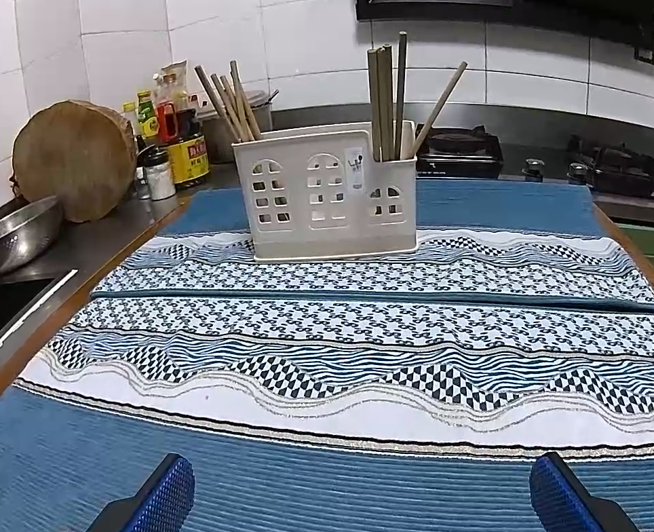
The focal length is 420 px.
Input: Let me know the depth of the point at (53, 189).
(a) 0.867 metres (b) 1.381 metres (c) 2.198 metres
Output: a
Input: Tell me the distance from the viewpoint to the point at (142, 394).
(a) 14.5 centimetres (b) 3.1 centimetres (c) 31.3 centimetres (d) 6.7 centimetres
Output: c
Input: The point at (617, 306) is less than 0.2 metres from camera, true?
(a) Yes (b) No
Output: b
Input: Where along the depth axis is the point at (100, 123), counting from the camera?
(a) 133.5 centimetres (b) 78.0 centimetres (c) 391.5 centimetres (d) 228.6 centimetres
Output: b
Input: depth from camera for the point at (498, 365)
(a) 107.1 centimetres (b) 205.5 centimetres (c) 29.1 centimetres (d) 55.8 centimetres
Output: c
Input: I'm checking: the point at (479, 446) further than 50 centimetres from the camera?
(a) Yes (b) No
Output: b
